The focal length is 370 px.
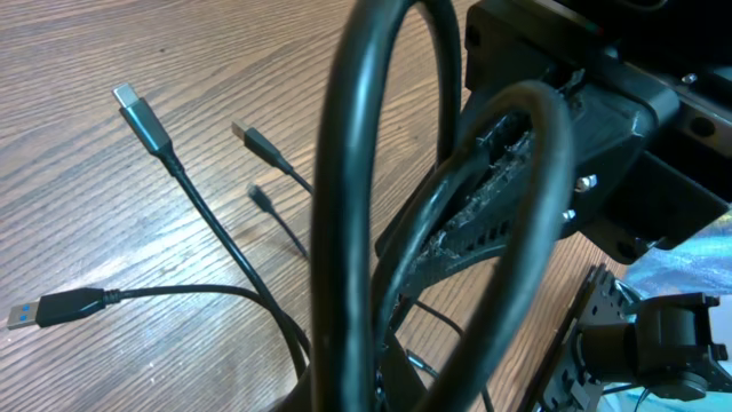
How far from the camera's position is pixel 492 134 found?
10.8cm

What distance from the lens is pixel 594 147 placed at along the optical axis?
0.321 ft

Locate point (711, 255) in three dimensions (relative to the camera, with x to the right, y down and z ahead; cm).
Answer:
(75.5, 10.8, 80.6)

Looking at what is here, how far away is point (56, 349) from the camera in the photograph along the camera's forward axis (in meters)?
0.25

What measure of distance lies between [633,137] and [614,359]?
39.6 centimetres

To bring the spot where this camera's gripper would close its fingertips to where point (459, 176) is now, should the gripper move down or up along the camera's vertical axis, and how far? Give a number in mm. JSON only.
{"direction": "up", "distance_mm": 42}

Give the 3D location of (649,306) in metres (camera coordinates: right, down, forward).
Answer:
(0.285, 0.101, 0.373)

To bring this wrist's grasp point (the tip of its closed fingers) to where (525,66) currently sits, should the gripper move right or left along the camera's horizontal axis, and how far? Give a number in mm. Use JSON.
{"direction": "right", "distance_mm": 50}

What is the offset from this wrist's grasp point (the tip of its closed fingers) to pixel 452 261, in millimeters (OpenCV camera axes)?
(29, -16, 27)

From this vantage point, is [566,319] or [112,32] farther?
[566,319]

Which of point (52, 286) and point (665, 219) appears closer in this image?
point (665, 219)

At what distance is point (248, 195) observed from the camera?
0.35 m

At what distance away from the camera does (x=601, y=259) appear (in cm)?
57.0

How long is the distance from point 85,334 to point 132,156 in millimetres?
146

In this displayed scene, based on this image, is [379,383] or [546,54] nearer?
[379,383]

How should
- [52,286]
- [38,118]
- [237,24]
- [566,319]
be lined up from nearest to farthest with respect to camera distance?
[52,286], [38,118], [237,24], [566,319]

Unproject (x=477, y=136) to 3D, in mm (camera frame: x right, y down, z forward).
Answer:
(32, -20, 107)

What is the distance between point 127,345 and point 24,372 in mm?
57

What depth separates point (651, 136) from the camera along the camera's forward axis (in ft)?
0.33

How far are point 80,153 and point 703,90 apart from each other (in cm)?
38.3

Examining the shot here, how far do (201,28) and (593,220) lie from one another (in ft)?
1.35

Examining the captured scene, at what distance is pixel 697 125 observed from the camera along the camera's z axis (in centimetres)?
10.3

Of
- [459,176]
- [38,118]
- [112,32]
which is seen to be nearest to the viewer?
[459,176]

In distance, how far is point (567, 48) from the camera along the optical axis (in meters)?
0.11

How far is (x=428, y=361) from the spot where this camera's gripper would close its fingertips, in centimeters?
31.5

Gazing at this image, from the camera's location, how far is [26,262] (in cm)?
26.2
